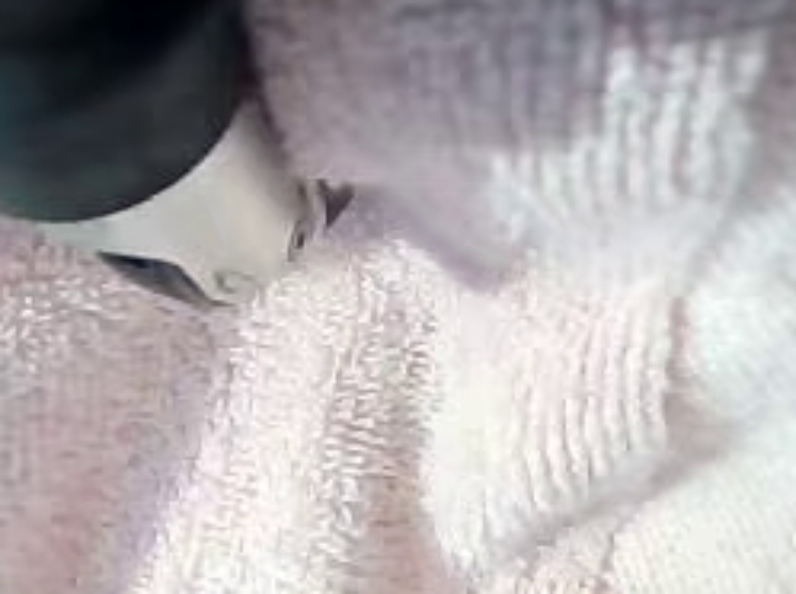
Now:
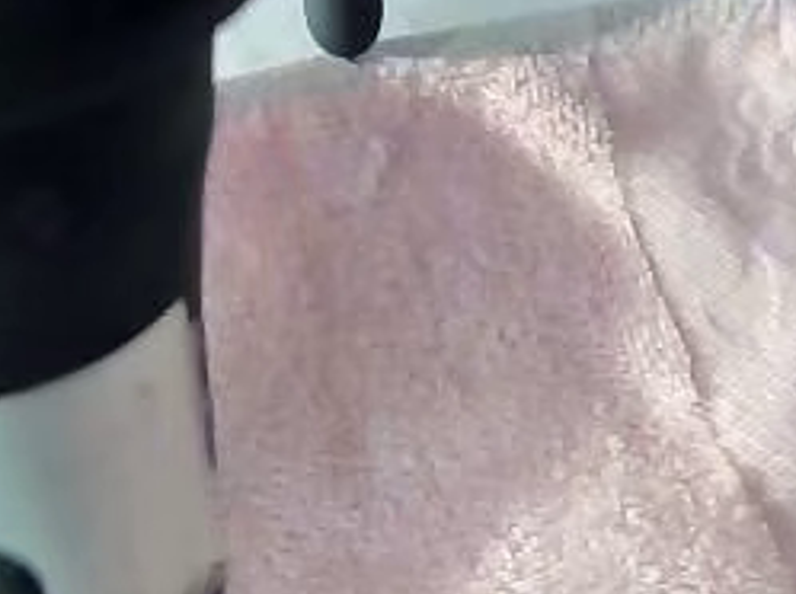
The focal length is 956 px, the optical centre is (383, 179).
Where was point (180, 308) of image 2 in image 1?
on the gripper
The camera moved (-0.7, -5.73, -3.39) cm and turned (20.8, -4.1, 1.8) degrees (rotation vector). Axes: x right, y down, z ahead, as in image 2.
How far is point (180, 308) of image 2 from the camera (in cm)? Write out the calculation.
In image 1: it moves with the camera, so can't triangulate
Depth ≈ 6.2 cm
